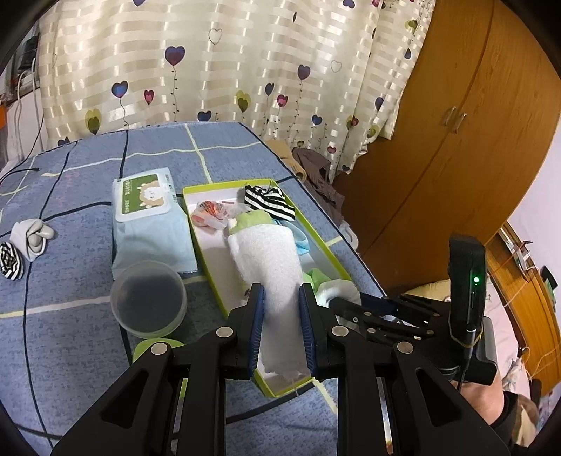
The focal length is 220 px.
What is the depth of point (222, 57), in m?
0.446
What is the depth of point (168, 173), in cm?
25.9
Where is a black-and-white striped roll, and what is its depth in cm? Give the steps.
Position in the image: (269, 200)
Edge pixels: (244, 201), (288, 204)
Span in pixels = √((288 − 244)² + (204 − 201)²) = 44 px
True span ≈ 6.2 cm
Distance = focal length × true span / span in pixels = 220 × 6.2 / 44 = 31.0 cm
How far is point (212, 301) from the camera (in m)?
0.221
